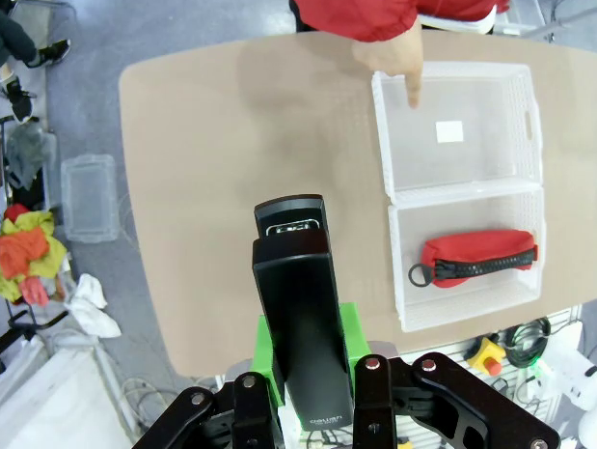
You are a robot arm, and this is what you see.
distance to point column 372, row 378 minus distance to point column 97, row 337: -1.358m
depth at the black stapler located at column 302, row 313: 0.120m
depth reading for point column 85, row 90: 1.177m
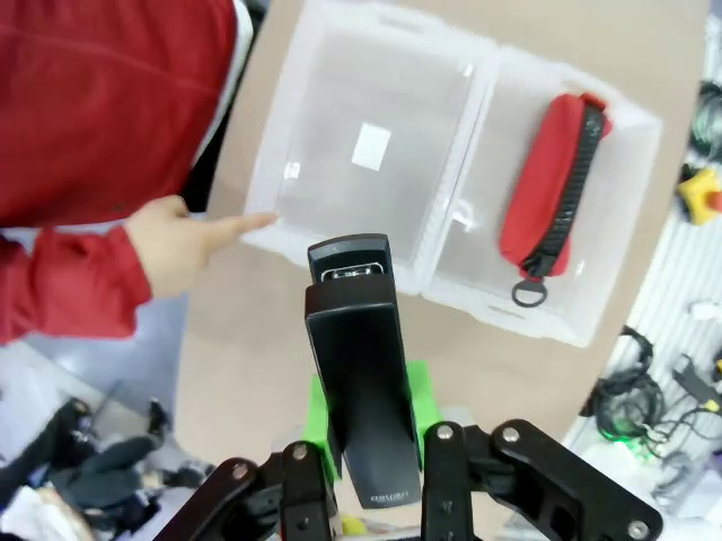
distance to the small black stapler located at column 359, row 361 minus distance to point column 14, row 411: -1.601m
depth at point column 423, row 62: 0.439m
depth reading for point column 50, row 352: 1.524m
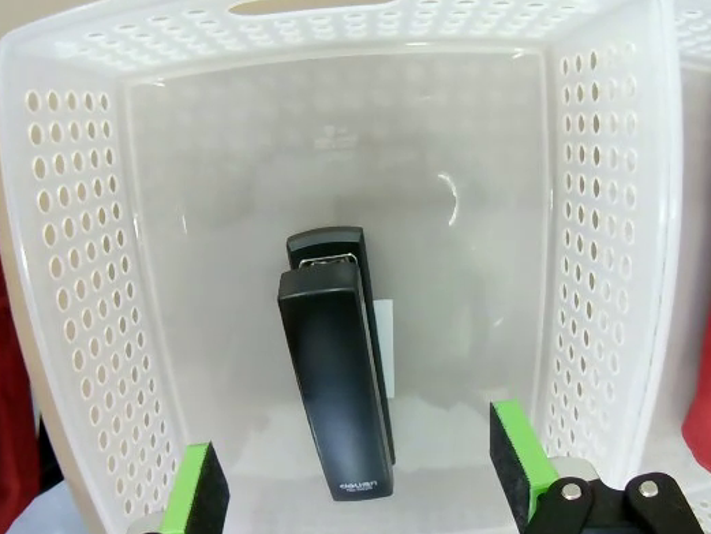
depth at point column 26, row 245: 0.135m
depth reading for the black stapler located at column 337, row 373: 0.159m
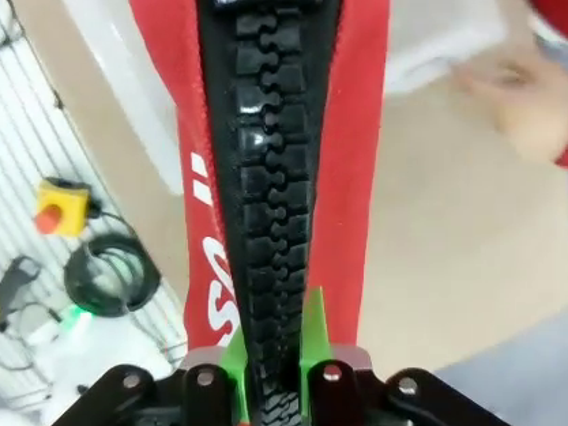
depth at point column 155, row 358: 0.883m
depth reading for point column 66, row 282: 0.791m
